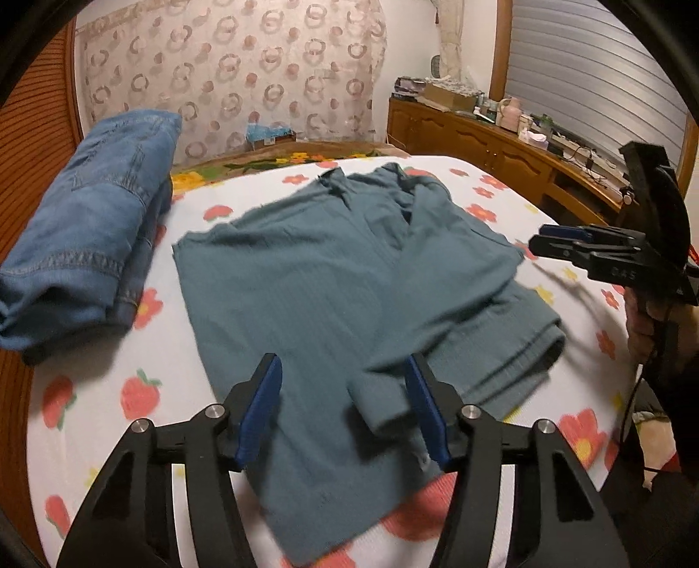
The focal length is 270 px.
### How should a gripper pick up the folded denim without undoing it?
Support it from underneath and keep it level

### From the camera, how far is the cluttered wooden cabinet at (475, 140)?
In camera coordinates, the cluttered wooden cabinet at (475, 140) has a depth of 49.3 inches.

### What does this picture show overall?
A robot gripper is poised over a partly folded garment on a printed sheet, with other folded clothing nearby and a second gripper at the right.

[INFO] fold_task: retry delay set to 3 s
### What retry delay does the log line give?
3 s

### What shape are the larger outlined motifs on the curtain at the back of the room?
Round

